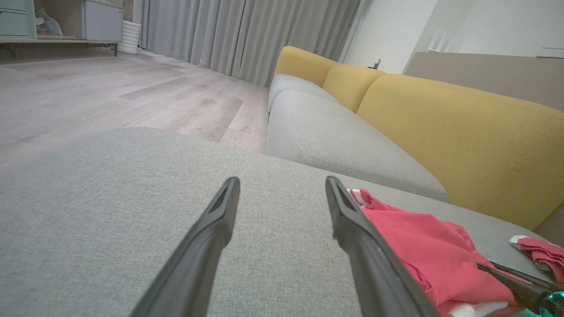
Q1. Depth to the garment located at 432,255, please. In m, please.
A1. The range from the camera to the garment located at 432,255 is 0.215 metres.

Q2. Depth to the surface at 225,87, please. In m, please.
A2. The range from the camera to the surface at 225,87 is 2.552 metres.

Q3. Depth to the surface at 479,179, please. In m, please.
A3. The range from the camera to the surface at 479,179 is 0.648 metres.

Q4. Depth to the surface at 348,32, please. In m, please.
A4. The range from the camera to the surface at 348,32 is 3.214 metres.

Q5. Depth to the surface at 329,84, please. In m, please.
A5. The range from the camera to the surface at 329,84 is 2.414 metres.

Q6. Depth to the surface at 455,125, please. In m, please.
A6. The range from the camera to the surface at 455,125 is 0.778 metres.

